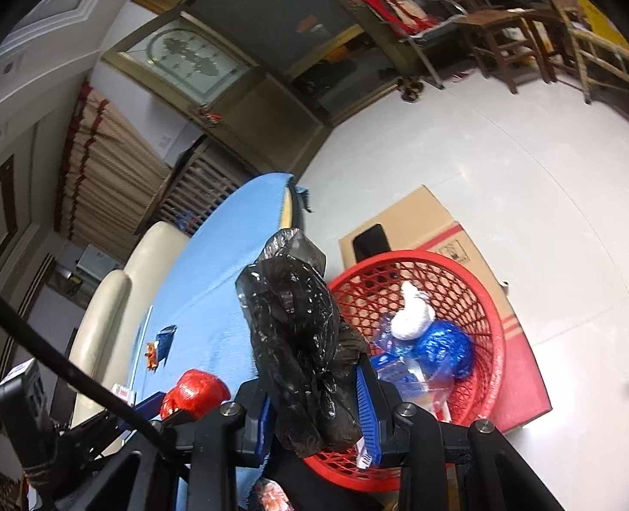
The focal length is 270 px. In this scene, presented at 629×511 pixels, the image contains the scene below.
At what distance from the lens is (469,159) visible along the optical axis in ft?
3.469

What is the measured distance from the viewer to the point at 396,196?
127.5 cm

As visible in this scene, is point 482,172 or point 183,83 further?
point 183,83

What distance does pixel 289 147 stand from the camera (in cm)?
219.9

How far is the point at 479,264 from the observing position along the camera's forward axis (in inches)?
13.45

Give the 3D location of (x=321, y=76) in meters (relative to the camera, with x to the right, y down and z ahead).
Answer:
(0.074, -1.843, 2.270)

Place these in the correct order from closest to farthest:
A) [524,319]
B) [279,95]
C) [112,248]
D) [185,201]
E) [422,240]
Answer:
[422,240] < [524,319] < [279,95] < [185,201] < [112,248]

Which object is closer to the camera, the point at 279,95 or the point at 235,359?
the point at 235,359

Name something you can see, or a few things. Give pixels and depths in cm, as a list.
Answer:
- knotted black plastic bag (301, 334): 10.0 cm
- cream chair (137, 269): 97.2 cm
- cardboard box (422, 226): 45.5 cm

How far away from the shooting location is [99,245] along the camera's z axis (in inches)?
138.71

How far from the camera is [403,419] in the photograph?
0.066 meters

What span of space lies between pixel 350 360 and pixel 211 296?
1.342 ft

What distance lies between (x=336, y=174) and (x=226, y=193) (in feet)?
3.530

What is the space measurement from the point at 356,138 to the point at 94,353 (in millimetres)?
2168

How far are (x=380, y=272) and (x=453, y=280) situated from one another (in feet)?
0.309

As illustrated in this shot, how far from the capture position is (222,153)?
214.2cm

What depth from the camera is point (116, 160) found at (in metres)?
2.513

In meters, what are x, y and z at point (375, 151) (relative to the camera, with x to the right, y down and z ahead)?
(0.410, -0.711, 1.676)
